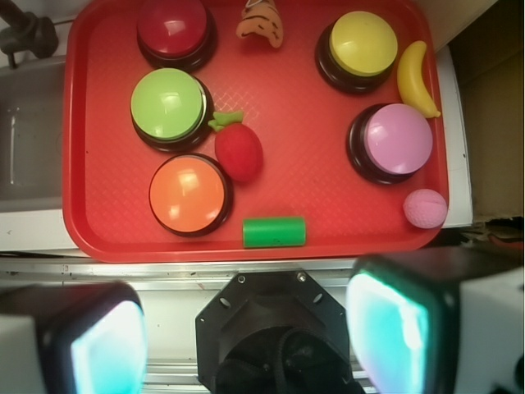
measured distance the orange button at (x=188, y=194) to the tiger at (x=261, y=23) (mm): 185
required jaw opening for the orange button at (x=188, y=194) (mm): 83
